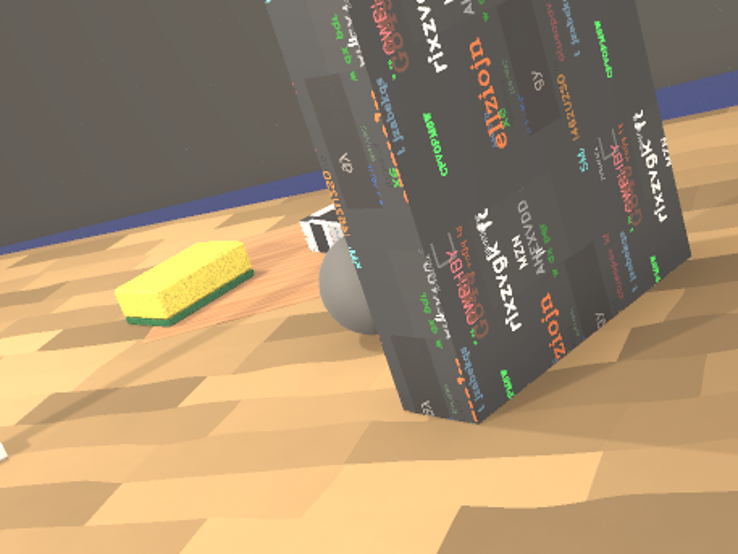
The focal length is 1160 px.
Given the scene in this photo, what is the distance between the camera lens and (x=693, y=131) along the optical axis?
92.5 centimetres

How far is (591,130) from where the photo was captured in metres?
0.623

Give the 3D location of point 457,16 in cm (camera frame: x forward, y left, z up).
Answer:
(55.4, -4.2, 12.2)

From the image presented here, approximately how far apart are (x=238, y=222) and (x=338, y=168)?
1.869 ft

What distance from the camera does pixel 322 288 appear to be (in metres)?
0.713

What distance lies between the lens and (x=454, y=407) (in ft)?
1.909

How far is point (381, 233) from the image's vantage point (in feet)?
1.841

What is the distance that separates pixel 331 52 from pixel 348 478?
204mm

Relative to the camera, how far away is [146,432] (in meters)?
0.702

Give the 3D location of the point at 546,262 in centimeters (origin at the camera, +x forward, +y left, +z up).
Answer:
(60.3, -9.2, 0.7)

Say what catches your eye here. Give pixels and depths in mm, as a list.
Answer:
- sponge (184, 283): 888 mm

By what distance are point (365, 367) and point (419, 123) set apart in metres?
0.196

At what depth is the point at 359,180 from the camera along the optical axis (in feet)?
1.822

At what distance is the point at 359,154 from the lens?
547 millimetres

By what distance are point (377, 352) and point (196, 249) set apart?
292mm
